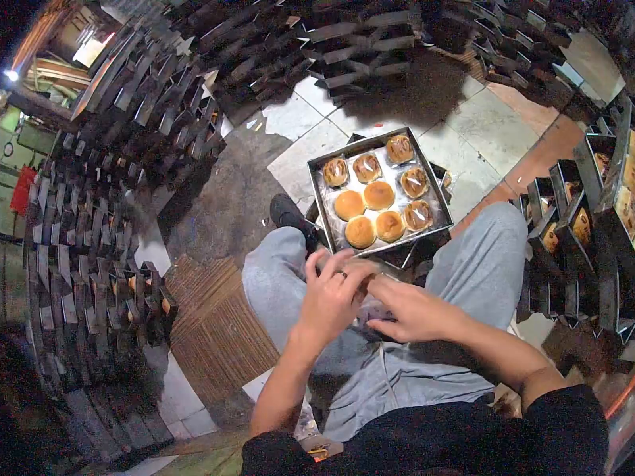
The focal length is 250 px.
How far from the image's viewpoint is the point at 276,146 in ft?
3.88

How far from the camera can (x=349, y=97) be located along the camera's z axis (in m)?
1.07

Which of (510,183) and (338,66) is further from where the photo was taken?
(338,66)

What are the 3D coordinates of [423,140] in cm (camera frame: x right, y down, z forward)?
(48.3, -45.4, 98.8)

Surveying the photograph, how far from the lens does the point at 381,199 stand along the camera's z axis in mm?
818

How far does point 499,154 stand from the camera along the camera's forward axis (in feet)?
2.74

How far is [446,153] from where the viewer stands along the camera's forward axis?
3.079 ft

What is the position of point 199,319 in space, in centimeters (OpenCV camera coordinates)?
(-67.7, 45.4, 121.3)

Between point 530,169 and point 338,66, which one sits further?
point 338,66

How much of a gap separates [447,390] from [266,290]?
42.0 cm

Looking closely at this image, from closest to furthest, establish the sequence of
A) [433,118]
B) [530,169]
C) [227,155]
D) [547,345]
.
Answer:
1. [547,345]
2. [530,169]
3. [433,118]
4. [227,155]

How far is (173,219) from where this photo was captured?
54.31 inches

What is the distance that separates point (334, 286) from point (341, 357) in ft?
0.70

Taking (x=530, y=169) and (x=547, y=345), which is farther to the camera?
(x=530, y=169)

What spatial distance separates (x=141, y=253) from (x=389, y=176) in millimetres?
1614

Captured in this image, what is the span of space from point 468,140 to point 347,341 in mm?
1006

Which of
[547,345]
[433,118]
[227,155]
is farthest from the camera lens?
[227,155]

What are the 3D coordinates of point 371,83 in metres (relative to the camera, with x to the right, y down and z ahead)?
(0.252, -0.780, 1.028)

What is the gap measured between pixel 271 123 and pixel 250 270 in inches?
38.69

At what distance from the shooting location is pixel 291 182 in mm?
1121

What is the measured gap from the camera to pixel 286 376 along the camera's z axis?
1.098 feet

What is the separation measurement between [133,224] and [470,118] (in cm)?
217.0

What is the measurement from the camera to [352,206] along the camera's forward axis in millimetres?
852
